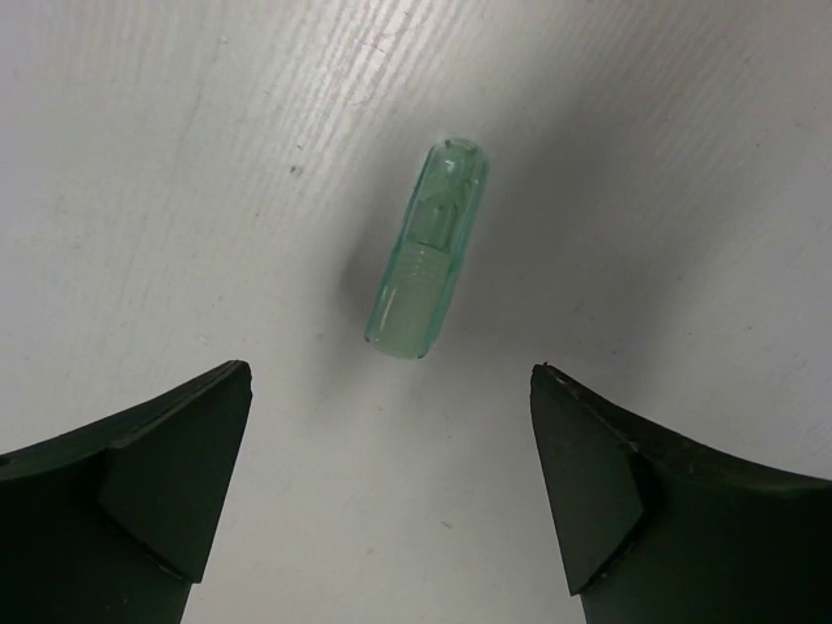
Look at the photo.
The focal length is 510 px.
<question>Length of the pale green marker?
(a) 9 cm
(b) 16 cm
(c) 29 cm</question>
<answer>a</answer>
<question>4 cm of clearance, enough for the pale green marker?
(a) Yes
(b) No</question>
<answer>a</answer>
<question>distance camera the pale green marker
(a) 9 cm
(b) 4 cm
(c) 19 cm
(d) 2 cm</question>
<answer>c</answer>
